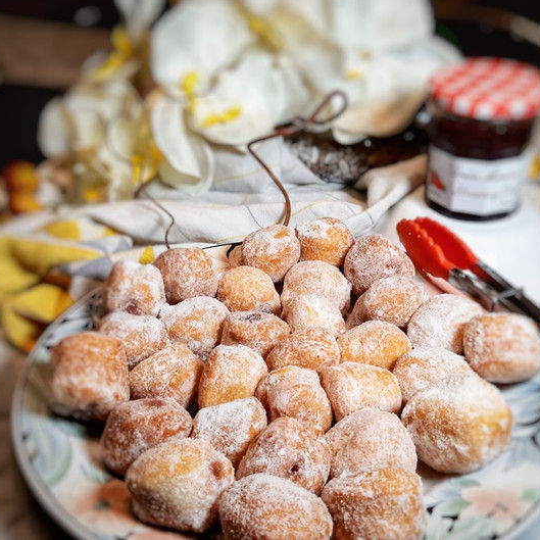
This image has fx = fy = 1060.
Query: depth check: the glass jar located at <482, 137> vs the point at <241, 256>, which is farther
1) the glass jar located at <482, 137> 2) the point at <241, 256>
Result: 1) the glass jar located at <482, 137>
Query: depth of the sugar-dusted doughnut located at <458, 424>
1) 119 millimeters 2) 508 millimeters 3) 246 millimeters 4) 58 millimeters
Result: 2) 508 millimeters
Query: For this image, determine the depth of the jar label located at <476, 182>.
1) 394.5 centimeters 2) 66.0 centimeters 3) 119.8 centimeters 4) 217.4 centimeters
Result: 2) 66.0 centimeters
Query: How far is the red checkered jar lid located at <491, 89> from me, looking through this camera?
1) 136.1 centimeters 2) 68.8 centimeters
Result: 2) 68.8 centimeters
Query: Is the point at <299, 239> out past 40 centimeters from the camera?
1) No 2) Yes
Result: 2) Yes
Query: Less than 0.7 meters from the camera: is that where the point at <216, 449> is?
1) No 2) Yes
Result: 2) Yes
